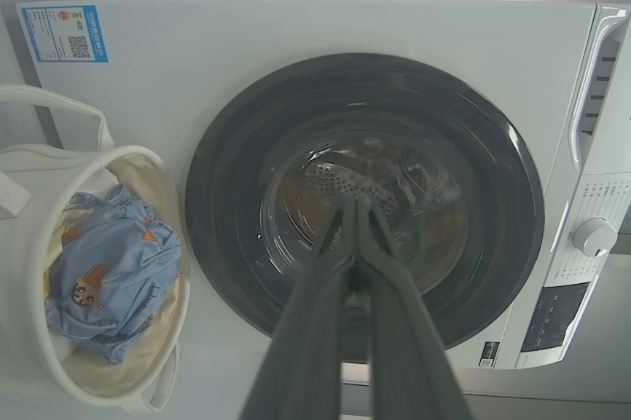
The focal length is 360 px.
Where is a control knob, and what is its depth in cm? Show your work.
Location: (593, 236)
Edge pixels: (580, 225), (611, 250)
Span in pixels = √((611 − 580)² + (250 − 225)²) = 40 px
Real span ≈ 5.3 cm
Distance = focal length × real span ÷ span in pixels = 360 × 5.3 ÷ 40 = 47.7 cm
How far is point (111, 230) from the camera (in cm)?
38.5
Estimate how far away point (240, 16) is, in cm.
38.7
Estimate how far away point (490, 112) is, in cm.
38.4
